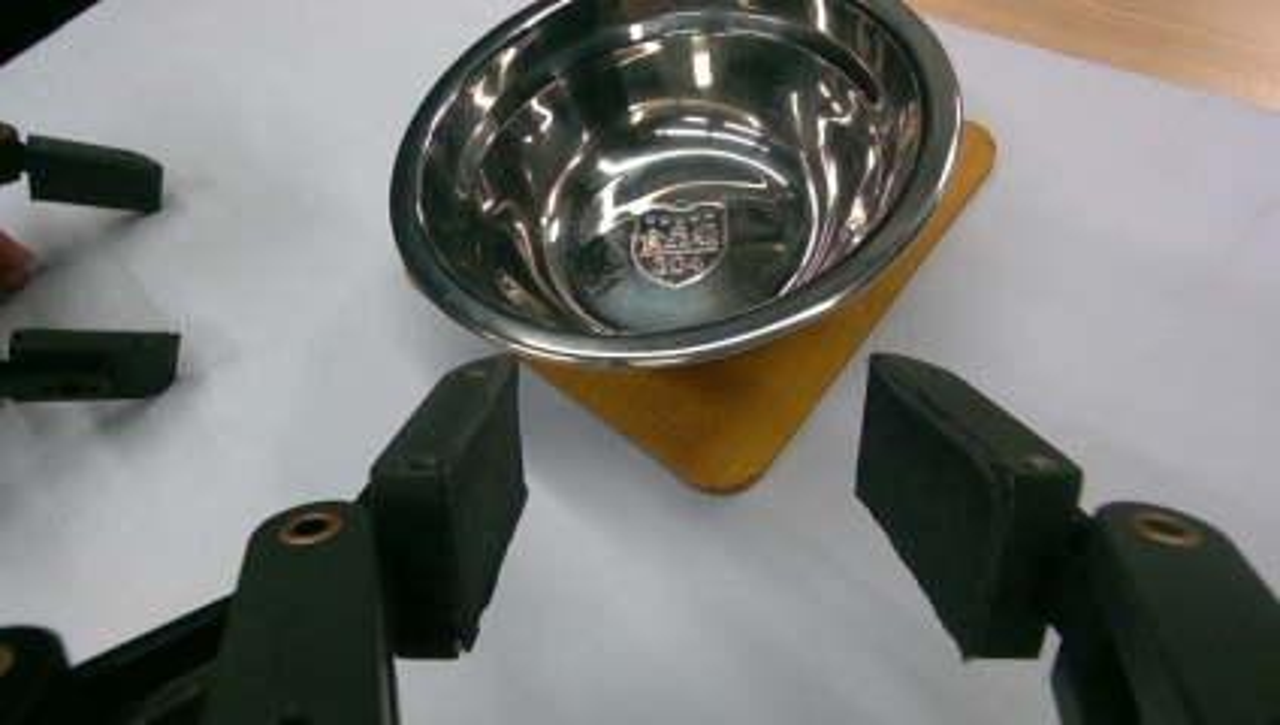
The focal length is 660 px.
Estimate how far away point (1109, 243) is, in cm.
17.5
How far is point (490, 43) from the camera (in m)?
0.189
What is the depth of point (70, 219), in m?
0.281
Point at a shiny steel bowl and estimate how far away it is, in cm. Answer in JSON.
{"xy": [674, 164], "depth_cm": 20.7}
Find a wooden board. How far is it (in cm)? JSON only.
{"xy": [713, 415], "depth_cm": 17.0}
